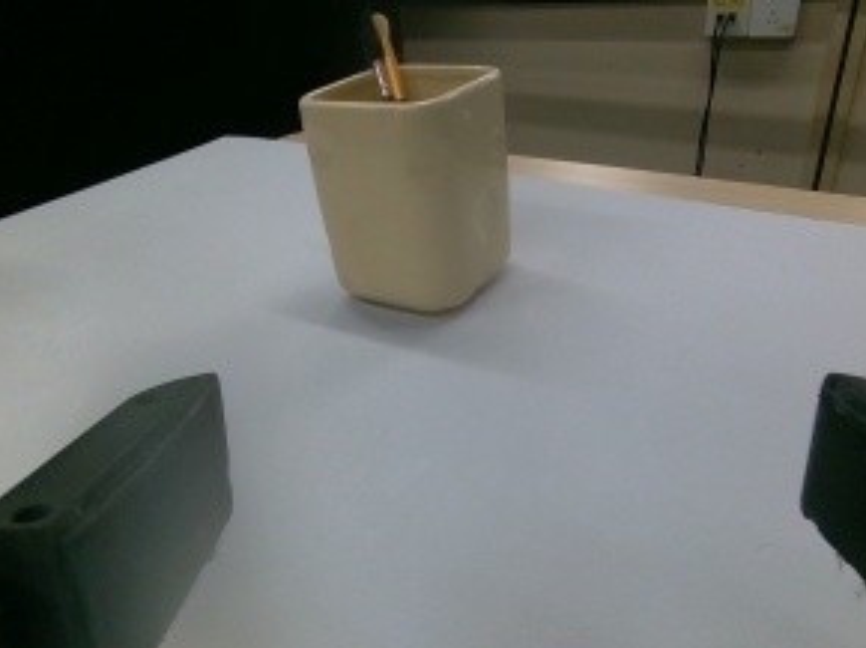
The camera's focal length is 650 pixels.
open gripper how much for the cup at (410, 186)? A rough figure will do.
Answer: 0.09 metres
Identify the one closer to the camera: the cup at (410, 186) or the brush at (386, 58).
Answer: The cup
